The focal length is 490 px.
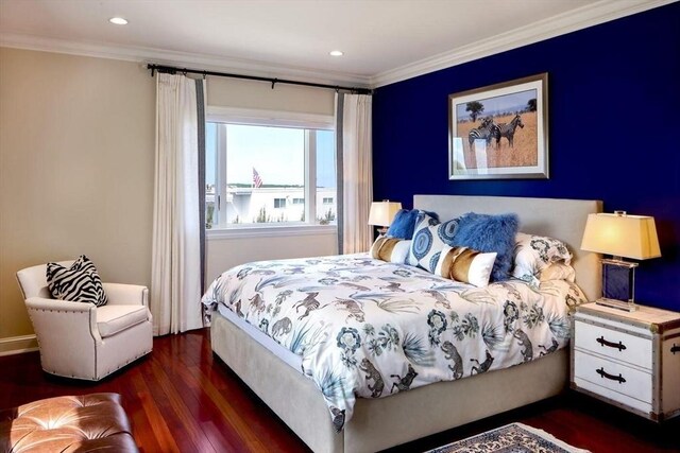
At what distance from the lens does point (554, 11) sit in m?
3.36

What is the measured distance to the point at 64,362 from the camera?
134 inches

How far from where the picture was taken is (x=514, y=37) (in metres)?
3.82

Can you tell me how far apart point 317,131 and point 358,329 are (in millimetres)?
3467

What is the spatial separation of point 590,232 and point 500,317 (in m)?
0.83

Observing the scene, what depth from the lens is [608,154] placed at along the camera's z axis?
129 inches

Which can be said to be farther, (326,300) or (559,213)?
(559,213)

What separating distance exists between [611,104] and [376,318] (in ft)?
7.28

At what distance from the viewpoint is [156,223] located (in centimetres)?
444

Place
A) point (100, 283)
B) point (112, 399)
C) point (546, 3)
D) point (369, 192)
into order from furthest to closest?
point (369, 192) → point (100, 283) → point (546, 3) → point (112, 399)

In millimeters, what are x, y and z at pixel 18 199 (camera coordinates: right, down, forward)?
(-2630, -217, 3990)

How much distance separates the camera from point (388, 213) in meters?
4.90

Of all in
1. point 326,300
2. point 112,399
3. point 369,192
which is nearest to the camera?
point 112,399

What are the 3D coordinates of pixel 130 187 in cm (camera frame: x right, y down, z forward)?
(-190, -36, 442)

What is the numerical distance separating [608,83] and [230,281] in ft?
9.68

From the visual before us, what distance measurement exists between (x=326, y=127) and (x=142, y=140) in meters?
1.92

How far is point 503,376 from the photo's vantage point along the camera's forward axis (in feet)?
9.26

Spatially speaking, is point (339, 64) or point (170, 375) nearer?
point (170, 375)

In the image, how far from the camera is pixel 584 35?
3.38 m

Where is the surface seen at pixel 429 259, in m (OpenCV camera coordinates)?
(0.66, 0.24, 3.61)

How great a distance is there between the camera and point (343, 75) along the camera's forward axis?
17.6ft

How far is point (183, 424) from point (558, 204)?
2.87 meters

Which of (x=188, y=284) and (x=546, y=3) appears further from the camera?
(x=188, y=284)
